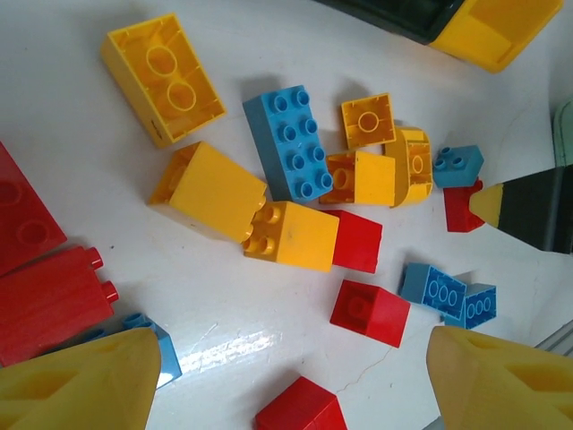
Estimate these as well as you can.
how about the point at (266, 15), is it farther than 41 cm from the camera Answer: No.
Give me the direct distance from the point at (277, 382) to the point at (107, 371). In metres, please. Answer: 0.161 m.
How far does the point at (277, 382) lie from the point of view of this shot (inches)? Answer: 8.4 in.
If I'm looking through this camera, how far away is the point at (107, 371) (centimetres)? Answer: 7.1 cm.
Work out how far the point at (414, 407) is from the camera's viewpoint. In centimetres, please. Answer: 30.1 cm.
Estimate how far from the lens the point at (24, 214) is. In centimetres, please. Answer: 12.3 cm.
